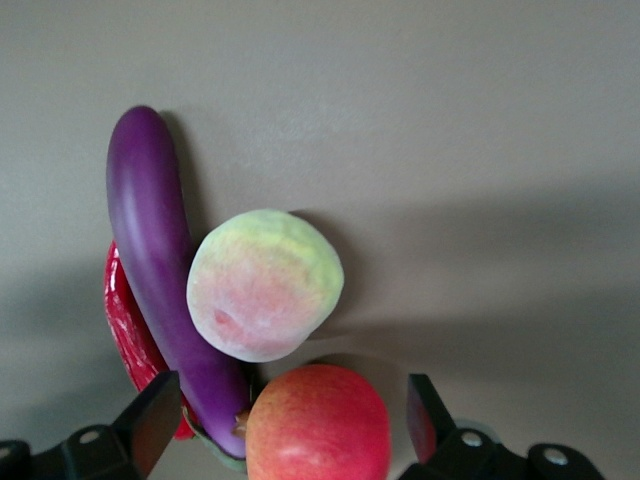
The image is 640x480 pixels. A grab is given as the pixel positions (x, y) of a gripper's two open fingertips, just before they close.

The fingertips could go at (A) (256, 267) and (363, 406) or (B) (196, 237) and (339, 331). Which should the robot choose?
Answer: B

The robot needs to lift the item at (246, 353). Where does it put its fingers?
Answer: [[220, 206], [320, 351]]

